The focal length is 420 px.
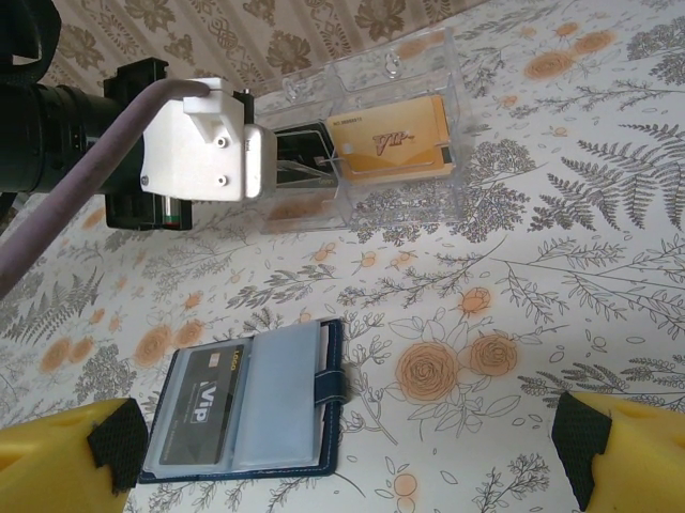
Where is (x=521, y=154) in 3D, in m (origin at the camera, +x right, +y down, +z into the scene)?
(0.140, -0.081, 0.331)

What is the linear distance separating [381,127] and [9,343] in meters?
0.516

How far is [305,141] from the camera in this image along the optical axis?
1.130 ft

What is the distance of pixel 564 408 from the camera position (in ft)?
0.296

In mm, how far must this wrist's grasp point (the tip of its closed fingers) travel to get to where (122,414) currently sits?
48

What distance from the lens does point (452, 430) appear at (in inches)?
9.15

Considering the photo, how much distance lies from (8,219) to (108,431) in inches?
36.63

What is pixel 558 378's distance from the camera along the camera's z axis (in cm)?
22.5

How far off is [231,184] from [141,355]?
242mm

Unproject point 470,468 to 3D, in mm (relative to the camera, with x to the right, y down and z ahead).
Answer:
(65, 112, 218)

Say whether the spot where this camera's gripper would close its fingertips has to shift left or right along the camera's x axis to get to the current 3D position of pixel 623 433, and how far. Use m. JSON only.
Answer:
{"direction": "right", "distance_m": 0.047}

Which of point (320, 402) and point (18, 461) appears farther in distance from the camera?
point (320, 402)

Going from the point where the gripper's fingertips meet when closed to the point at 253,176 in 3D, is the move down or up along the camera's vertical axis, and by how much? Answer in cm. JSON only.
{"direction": "up", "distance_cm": 7.9}

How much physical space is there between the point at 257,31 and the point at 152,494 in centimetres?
55.9

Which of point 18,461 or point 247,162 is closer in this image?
point 18,461

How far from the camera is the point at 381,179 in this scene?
336 mm

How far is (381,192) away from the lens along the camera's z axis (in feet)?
1.223

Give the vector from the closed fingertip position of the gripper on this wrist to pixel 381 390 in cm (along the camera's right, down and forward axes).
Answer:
(2.2, 5.0, 17.1)

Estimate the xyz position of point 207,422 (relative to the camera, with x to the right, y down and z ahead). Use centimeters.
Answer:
(-9.8, 11.7, 29.3)

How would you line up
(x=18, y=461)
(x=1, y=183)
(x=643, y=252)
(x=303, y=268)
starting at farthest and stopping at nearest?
(x=303, y=268) > (x=643, y=252) > (x=1, y=183) > (x=18, y=461)

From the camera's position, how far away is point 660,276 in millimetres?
233

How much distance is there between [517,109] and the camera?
0.363 meters

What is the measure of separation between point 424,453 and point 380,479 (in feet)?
0.094

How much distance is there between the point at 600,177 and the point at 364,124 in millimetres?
172

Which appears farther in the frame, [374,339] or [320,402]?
[374,339]

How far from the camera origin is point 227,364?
31.6 cm

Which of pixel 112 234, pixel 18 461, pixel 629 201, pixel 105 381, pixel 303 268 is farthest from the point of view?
pixel 112 234
